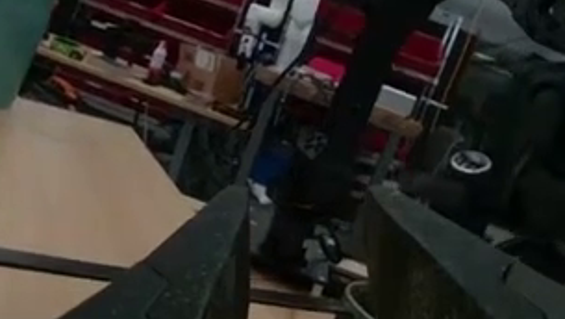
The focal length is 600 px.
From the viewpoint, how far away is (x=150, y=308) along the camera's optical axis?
6.3cm

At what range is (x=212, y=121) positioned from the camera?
2.961 metres

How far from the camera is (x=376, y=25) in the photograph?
0.683 metres

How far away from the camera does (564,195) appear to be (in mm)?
432

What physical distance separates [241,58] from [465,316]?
2936 mm

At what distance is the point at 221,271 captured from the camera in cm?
7.5

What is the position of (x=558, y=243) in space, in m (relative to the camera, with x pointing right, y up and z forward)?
(0.195, -0.059, 0.435)

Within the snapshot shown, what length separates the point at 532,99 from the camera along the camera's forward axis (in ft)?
1.526

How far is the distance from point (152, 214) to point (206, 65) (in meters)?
2.885

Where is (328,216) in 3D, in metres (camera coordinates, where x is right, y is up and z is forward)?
(0.058, -0.071, 0.779)

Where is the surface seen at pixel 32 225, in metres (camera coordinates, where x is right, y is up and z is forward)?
(-0.122, -0.032, 0.292)

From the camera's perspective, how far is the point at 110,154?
47.2 cm

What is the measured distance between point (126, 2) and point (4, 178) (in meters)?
3.713

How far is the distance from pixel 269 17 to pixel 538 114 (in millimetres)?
2446

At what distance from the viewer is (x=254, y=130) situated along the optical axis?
2873 mm

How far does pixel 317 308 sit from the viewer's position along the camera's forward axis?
0.845 feet

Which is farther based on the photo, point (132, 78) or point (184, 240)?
point (132, 78)

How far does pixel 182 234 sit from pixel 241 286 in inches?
0.64

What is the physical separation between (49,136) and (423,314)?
432 millimetres
